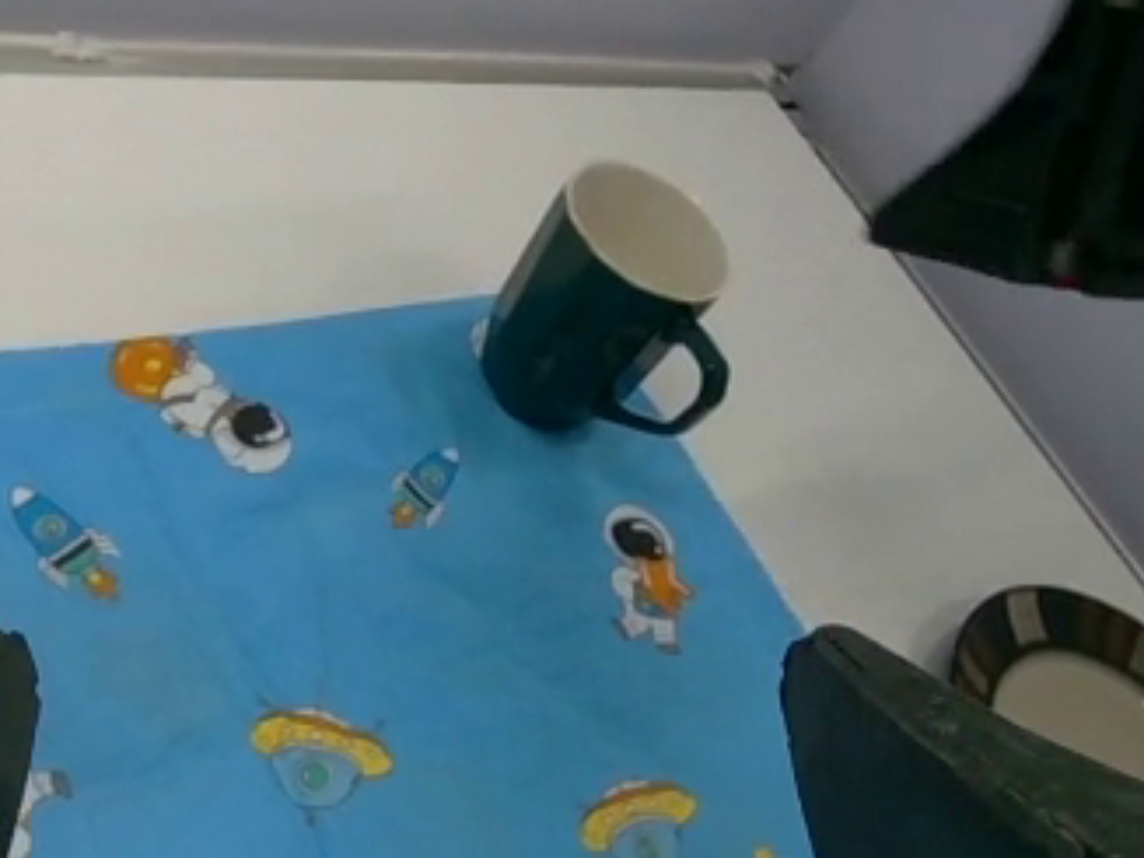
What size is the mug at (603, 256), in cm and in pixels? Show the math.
True size ≈ 11.5 cm
Edges: (603, 162), (603, 418)
Size in pixels = 418 − 162 = 256 px
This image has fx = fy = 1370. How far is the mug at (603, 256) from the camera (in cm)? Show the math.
Depth = focal length × true size / size in pixels = 1370 × 11.5 / 256 = 61.5 cm
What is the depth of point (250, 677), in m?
0.509
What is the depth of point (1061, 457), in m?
0.894
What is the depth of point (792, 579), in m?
0.671
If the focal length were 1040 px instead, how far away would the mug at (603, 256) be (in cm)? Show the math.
Depth = focal length × true size / size in pixels = 1040 × 11.5 / 256 = 46.7 cm
